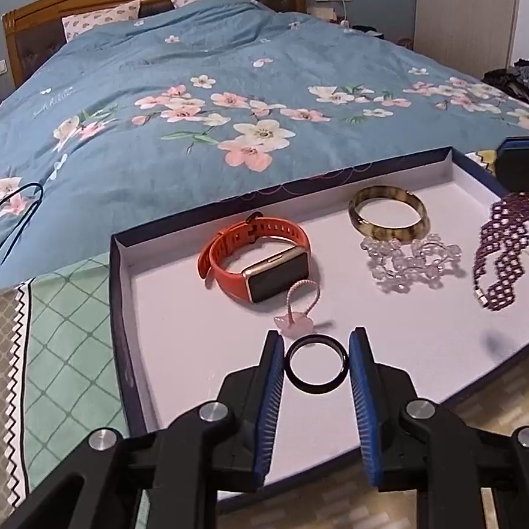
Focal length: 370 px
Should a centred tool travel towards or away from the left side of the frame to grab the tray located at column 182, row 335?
Towards.
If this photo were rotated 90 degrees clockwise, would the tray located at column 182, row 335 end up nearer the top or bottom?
Top.
